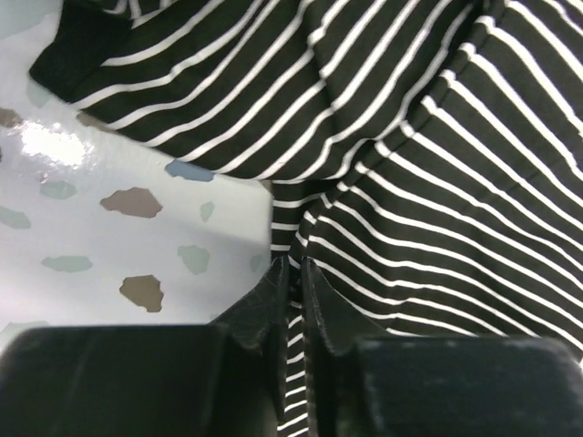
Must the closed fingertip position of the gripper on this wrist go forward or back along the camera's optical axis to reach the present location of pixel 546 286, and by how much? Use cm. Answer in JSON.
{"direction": "forward", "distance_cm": 2.0}

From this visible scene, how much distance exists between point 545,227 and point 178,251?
0.523 ft

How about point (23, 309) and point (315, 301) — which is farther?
point (23, 309)

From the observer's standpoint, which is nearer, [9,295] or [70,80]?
[70,80]

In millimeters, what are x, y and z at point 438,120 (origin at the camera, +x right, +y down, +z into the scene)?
(46, -34, 119)

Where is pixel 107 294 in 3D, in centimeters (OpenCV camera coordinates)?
(-7.8, 2.8, 14.4)

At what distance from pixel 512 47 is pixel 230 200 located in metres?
0.111

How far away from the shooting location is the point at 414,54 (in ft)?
0.378

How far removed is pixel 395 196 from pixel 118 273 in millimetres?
113

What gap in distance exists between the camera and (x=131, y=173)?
0.132m

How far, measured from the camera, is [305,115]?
119 mm

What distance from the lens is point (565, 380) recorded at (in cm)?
3.1

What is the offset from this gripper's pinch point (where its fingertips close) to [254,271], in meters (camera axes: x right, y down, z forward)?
(-0.018, 0.003, 0.010)

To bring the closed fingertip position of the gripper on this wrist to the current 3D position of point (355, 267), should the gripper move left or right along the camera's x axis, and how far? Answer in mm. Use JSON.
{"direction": "right", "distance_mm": 25}

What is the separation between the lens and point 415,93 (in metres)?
0.118

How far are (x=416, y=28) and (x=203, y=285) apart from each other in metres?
0.126

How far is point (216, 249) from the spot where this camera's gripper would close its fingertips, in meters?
0.034

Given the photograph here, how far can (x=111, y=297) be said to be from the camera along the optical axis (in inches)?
5.70

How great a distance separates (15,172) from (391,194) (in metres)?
0.132

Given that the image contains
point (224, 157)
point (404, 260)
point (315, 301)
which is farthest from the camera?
point (404, 260)

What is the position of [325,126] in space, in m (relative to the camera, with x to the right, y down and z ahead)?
(0.009, -0.033, 0.122)

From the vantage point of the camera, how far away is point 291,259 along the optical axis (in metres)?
0.151

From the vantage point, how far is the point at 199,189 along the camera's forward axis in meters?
0.141

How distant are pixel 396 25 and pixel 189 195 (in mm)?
94

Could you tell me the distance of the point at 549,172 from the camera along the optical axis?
142 millimetres

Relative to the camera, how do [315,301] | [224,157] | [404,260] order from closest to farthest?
[315,301], [224,157], [404,260]

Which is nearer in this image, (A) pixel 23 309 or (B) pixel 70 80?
(B) pixel 70 80
